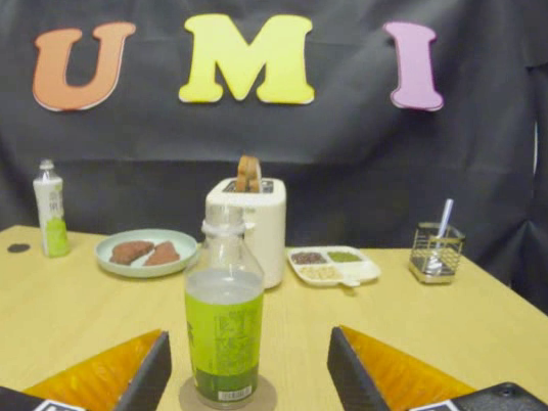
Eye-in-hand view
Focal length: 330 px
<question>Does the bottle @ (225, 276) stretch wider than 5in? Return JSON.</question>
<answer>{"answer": false}</answer>
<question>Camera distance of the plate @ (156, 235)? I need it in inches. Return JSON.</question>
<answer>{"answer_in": 28.1}</answer>
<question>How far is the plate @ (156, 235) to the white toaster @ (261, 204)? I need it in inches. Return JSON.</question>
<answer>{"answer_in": 12.9}</answer>
